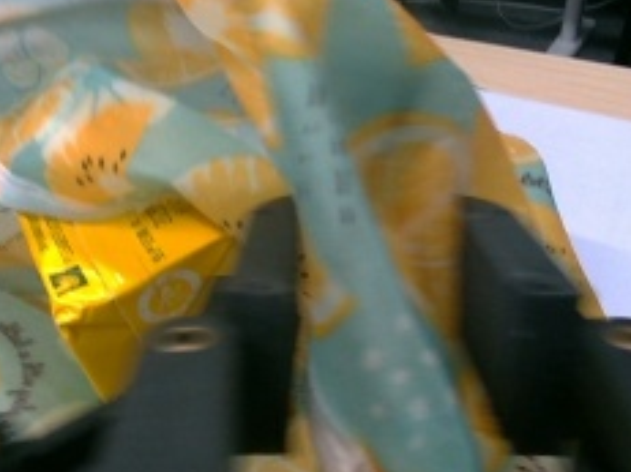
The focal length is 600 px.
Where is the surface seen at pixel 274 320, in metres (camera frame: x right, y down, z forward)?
(-0.005, 0.011, 0.076)

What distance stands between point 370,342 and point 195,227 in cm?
4.1

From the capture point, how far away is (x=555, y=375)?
0.075 meters

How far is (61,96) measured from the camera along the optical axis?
132 millimetres

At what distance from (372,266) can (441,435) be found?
0.026 metres

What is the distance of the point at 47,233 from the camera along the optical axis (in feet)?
0.378

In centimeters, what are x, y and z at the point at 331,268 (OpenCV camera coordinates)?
(0.3, 0.5, 8.9)

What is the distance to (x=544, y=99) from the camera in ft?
1.172

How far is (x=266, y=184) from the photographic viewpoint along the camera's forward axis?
0.112m

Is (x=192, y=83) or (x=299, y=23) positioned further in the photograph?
(x=192, y=83)

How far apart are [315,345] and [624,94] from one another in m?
0.344

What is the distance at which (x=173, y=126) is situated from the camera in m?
0.121

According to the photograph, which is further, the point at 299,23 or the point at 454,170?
the point at 454,170

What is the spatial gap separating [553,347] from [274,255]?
3.9cm

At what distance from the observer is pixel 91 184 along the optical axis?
4.73 inches

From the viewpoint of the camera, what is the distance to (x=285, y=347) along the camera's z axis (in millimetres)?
77

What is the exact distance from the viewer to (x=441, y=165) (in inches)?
4.39

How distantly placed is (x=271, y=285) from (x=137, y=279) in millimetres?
52

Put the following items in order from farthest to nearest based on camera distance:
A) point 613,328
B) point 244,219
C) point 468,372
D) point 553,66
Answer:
point 553,66 > point 244,219 > point 468,372 > point 613,328

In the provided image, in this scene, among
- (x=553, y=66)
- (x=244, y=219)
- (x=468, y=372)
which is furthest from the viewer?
(x=553, y=66)

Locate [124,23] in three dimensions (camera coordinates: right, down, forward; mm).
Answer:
(-45, -51, 140)

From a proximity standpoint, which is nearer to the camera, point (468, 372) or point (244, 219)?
point (468, 372)

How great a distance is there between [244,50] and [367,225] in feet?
0.131
